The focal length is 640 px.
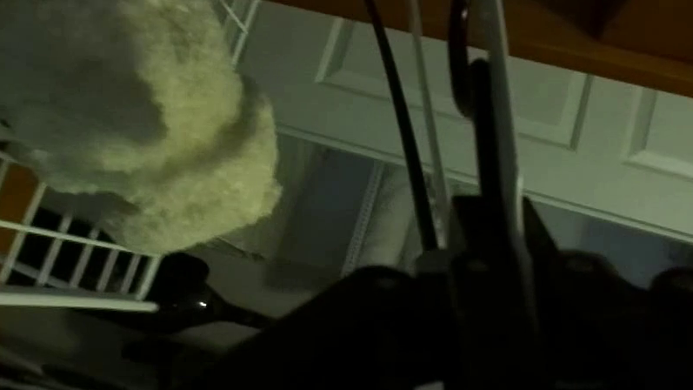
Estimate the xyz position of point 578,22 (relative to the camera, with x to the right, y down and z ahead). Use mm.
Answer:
(216, -161, 578)

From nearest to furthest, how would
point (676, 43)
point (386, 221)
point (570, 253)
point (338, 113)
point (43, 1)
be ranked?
1. point (570, 253)
2. point (43, 1)
3. point (676, 43)
4. point (338, 113)
5. point (386, 221)

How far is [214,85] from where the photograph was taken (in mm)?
280

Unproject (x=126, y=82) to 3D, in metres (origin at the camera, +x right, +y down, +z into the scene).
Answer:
(-0.086, -0.044, 0.252)

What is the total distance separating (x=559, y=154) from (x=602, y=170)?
107 mm

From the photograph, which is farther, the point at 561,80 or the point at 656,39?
the point at 561,80

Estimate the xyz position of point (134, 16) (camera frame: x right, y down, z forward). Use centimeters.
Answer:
(-8.4, -7.1, 25.4)

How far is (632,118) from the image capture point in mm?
1538

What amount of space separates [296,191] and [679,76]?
1644 mm

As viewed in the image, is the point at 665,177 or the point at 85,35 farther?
the point at 665,177

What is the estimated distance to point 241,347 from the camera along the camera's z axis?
0.102 m

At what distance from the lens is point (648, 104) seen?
153.8 centimetres

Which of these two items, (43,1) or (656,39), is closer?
(43,1)

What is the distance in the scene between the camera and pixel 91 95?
0.252 meters

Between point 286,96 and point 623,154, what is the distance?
2.722 ft

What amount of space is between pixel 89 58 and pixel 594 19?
0.476 meters

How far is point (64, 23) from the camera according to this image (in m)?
0.248

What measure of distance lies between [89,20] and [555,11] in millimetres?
457

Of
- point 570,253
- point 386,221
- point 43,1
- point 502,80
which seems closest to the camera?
point 570,253

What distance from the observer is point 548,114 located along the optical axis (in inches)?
61.75

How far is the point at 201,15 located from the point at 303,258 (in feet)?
6.047

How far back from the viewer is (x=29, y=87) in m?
0.250

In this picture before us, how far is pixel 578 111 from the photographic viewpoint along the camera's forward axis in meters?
1.559
